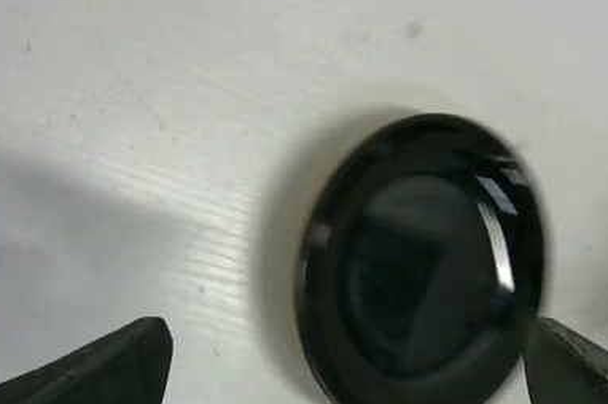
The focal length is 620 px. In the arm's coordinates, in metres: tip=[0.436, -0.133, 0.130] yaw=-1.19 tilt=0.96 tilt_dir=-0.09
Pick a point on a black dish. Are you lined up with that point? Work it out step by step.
Black dish: at (424, 271)
Where the gripper would land if it went straight down: (194, 288)
Gap right in the picture ≈ 0.108 m
Gap up in the picture ≈ 0.003 m
Picture right, in the arm's axes = (cos(yaw), sin(yaw)) = (cos(-1.19), sin(-1.19)) = (0.372, -0.928)
Picture up, in the arm's axes = (-sin(yaw), cos(yaw)) = (0.928, 0.372)
Move = gap right × picture right + gap up × picture up = 0.108 × (0.372, -0.928) + 0.003 × (0.928, 0.372) = (0.043, -0.099) m
Target = tip + move = (0.436, -0.133) + (0.043, -0.099) = (0.479, -0.232) m
Length of the move = √(0.043² + (-0.099)²) = 0.108 m
Lined up (within 0.02 m)? 0.108 ≥ 0.02, so no
